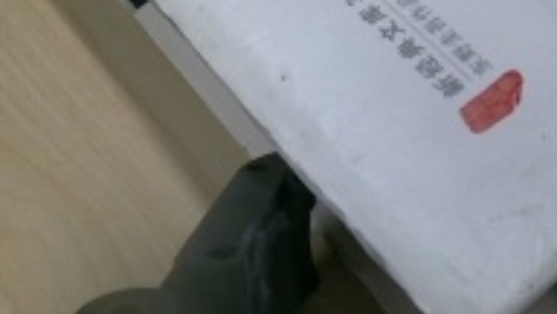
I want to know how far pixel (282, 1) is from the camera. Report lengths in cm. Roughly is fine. Around 9 cm.
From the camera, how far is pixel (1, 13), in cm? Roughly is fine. Around 15 cm.
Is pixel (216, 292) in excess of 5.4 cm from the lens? Yes.
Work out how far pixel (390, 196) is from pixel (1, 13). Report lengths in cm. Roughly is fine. Around 11 cm.
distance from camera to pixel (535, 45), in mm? Around 77 mm.
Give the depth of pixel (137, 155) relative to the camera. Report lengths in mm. Around 129 mm.
